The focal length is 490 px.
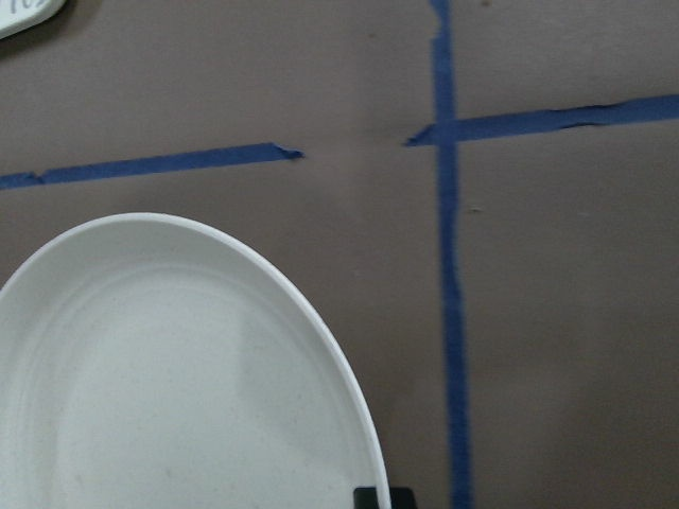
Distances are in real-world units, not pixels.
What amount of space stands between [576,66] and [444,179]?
74 millimetres

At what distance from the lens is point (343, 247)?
248 mm

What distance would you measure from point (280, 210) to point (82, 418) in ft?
0.452

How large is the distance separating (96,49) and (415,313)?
0.258 m

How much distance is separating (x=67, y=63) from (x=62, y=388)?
8.29 inches

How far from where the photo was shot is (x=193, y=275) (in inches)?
8.17

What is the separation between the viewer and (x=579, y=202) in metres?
0.211

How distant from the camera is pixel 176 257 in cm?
20.6

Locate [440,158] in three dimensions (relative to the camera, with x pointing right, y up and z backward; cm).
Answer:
(4.7, 4.5, -23.2)

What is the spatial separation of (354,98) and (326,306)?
0.107 m

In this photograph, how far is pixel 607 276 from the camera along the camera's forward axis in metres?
0.207

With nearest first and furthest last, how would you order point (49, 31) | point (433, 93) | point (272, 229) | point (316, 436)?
1. point (316, 436)
2. point (433, 93)
3. point (272, 229)
4. point (49, 31)

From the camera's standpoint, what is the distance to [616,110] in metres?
0.207

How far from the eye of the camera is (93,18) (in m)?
0.310

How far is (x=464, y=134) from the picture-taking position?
229mm

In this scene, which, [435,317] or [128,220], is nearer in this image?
[128,220]

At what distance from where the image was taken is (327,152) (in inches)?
9.93

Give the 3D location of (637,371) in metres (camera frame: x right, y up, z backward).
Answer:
(0.122, -0.049, -0.201)

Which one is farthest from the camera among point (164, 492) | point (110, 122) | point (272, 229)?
point (110, 122)

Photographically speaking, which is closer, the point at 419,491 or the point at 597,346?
the point at 597,346

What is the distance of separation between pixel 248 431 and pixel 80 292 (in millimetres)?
99

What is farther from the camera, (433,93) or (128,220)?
(433,93)

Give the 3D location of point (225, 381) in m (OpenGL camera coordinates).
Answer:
(-0.048, -0.053, -0.203)
